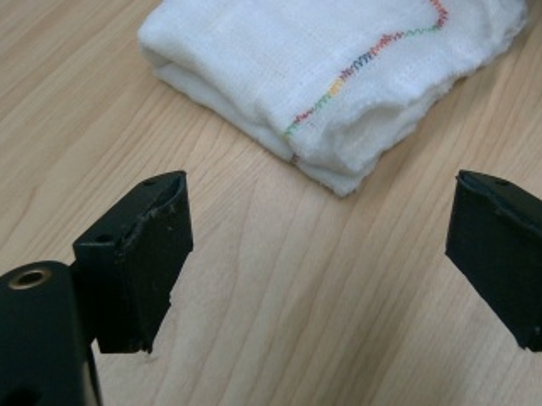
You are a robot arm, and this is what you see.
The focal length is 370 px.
Query: Pixel x=480, y=285 — depth, in mm? Tell me briefly.
Result: Close to 85 millimetres.
Query: distance camera pixel x=402, y=251
Report lengths in mm. Tell me briefly.
Result: It's 142 millimetres away.
Query: Pixel x=402, y=251 to pixel x=327, y=383, how far, in mm? Tell me briefly.
Result: Just about 56 millimetres.
